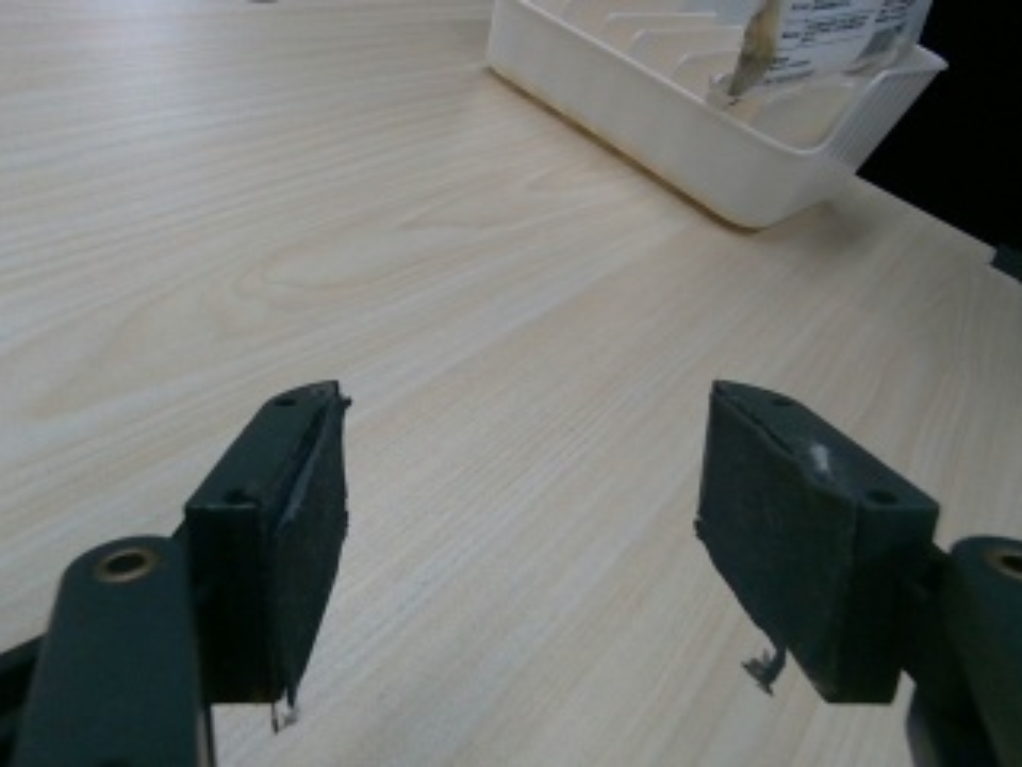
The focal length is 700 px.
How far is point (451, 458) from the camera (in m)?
0.211
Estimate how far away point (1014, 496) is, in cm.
26.9
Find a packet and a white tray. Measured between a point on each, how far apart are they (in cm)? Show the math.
Packet: at (809, 39), depth ≈ 33.3 cm
White tray: at (611, 59), depth ≈ 37.1 cm
Gap in the image plane ≈ 8.9 cm
Depth gap = 37.1 - 33.3 = 3.8 cm
Total distance = √(gap in the image plane² + depth gap²) = √(8.9² + 3.8²) = 9.7 cm
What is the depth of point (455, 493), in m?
0.202
